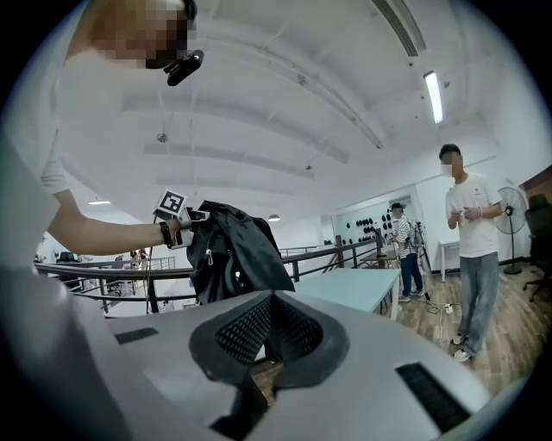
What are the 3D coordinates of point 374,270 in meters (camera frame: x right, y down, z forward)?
(1.107, 0.509, 1.215)

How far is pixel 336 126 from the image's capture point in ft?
7.908

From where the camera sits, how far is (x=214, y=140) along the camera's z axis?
2.621 meters

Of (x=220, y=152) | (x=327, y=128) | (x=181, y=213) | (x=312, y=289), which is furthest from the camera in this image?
(x=220, y=152)

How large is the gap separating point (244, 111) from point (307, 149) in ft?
6.520

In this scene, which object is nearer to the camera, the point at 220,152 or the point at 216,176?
the point at 220,152

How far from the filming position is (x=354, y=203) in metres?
3.744

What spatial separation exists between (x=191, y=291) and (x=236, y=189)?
21.963 feet

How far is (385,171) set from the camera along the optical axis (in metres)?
2.834

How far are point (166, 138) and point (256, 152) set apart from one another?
2.334 m

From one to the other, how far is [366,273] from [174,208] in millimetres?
1615

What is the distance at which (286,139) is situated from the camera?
2.765 m

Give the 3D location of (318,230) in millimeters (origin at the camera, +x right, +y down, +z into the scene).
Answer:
(1703, 232, 5045)

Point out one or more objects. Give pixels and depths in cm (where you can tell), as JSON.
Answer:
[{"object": "jacket", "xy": [228, 250]}, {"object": "bystander", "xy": [470, 250]}, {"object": "black railing", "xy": [328, 255]}, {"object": "light blue table", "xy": [354, 288], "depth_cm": 85.4}]

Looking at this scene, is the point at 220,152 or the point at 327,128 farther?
the point at 220,152

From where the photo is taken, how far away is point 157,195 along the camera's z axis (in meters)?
3.907

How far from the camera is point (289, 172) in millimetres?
4209

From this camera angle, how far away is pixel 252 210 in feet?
21.809
